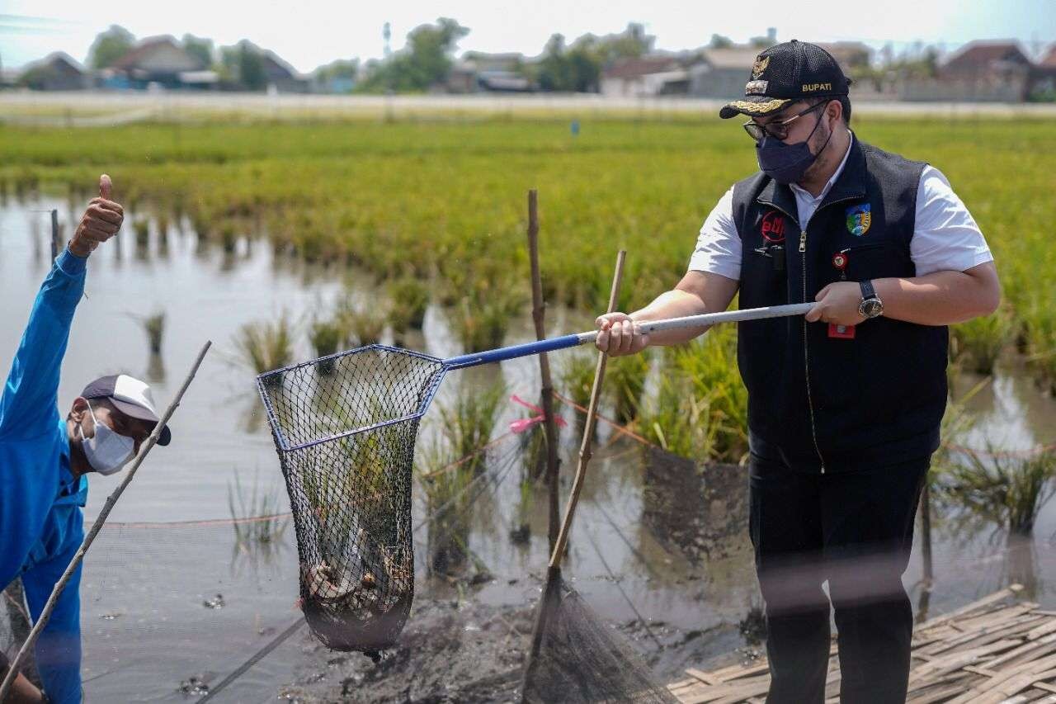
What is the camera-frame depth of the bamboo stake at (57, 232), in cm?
312.3
